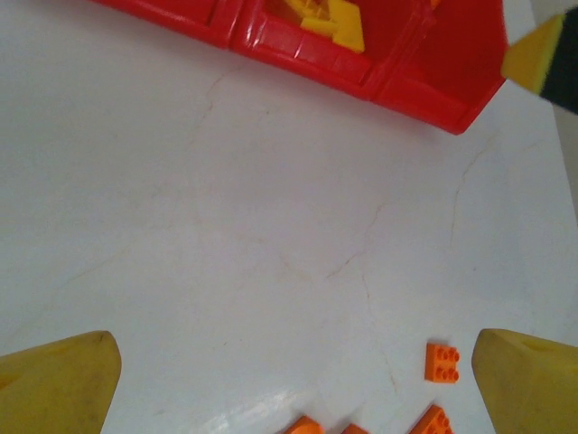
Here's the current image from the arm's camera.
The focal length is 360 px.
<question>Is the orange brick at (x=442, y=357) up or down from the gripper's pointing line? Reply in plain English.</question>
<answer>It's down.</answer>
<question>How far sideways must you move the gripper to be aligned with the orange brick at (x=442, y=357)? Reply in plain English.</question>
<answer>Roughly 13.3 centimetres to the right.</answer>
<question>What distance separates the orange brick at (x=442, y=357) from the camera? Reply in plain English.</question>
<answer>It's roughly 31.3 centimetres from the lens.</answer>
